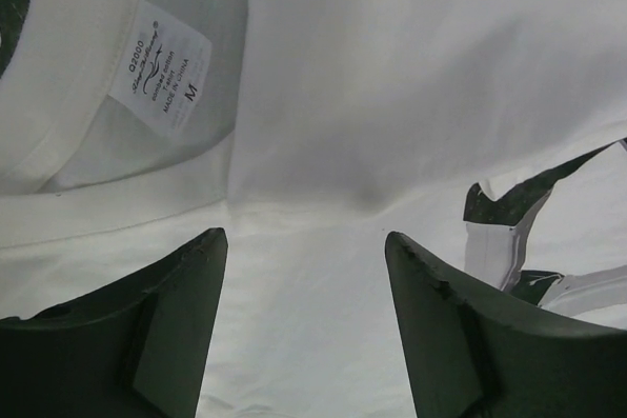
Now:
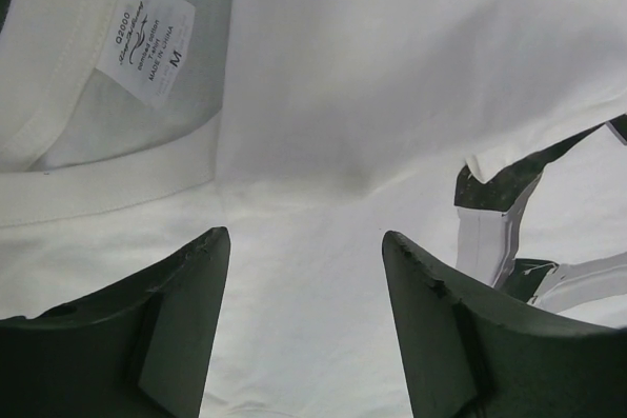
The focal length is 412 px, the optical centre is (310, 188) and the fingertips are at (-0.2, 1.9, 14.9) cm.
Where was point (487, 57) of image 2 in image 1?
[504, 79]
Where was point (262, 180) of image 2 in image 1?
[274, 199]
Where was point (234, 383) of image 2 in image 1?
[240, 388]
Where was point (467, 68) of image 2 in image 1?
[484, 91]
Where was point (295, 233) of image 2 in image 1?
[304, 248]
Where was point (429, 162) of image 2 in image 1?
[442, 184]
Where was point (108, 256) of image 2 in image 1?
[118, 271]
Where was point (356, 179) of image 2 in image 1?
[368, 198]
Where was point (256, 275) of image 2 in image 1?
[263, 287]
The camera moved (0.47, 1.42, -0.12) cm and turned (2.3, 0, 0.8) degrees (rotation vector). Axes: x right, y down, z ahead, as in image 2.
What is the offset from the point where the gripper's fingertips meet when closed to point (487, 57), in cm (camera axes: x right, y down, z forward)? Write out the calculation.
Same point in image 1: (504, 79)
Lens distortion: small
Corrected for the turn = (504, 79) rotated by (-2.3, 0, -0.8) degrees = (501, 94)
Shift in y = 94 - 57 = 37 px
Pixels from centre = 94 - 188 = -94 px
Depth = (focal length * move down - pixels from centre * move ahead) / shift = (412 * 1.42 - (-94) * (-0.12)) / 37 = (585.04 - 11.28) / 37 = 573.76 / 37 = 15.5 cm
Right of the camera = (x - centre x) * depth / focal length = (487 - 310) * 15.5 / 412 = 6.7 cm
Down from the camera = (y - centre y) * depth / focal length = (57 - 188) * 15.5 / 412 = -4.9 cm
Offset = (right, down, depth) - fingertips = (6.7, -4.9, 15.5) - (-0.2, 1.9, 14.9) = (6.9, -6.8, 0.6) cm
Would the fingertips close on that exact spot? no
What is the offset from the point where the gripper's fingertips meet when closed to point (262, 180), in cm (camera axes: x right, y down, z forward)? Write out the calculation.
Same point in image 1: (274, 199)
Lens distortion: small
Corrected for the turn = (274, 199) rotated by (-2.3, 0, -0.8) degrees = (274, 216)
Shift in y = 216 - 180 = 36 px
Pixels from centre = 216 - 188 = 28 px
Depth = (focal length * move down - pixels from centre * move ahead) / shift = (412 * 1.42 - 28 * (-0.12)) / 36 = (585.04 - (-3.36)) / 36 = 588.4 / 36 = 16.3 cm
Right of the camera = (x - centre x) * depth / focal length = (262 - 310) * 16.3 / 412 = -1.9 cm
Down from the camera = (y - centre y) * depth / focal length = (180 - 188) * 16.3 / 412 = -0.3 cm
Offset = (right, down, depth) - fingertips = (-1.9, -0.3, 16.3) - (-0.2, 1.9, 14.9) = (-1.7, -2.2, 1.4) cm
Would the fingertips close on that exact spot? no
